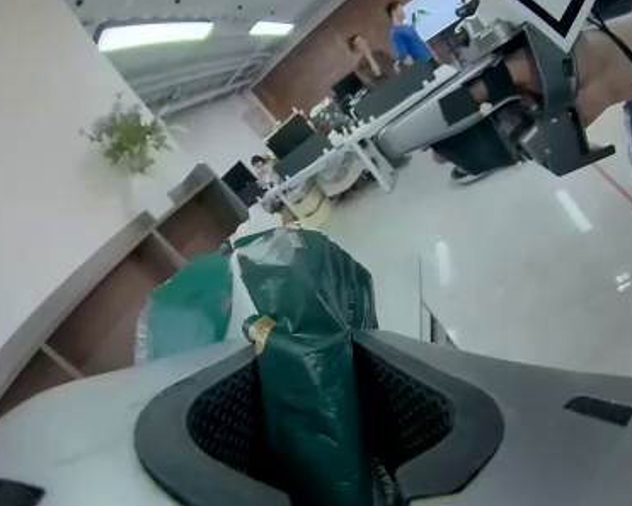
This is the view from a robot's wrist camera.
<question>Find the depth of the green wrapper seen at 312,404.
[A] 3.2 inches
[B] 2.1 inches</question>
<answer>A</answer>
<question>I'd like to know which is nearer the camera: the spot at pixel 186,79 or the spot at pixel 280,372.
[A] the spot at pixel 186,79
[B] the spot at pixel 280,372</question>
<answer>B</answer>
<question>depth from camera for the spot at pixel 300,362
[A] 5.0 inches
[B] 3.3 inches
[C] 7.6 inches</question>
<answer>B</answer>
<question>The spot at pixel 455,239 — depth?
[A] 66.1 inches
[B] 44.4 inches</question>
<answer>A</answer>
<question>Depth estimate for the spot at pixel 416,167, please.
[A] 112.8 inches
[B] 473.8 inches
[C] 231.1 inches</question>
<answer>A</answer>
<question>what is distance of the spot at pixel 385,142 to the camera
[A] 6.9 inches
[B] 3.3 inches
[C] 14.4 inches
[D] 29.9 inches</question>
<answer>A</answer>
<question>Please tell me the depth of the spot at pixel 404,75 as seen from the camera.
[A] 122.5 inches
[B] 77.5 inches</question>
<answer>B</answer>
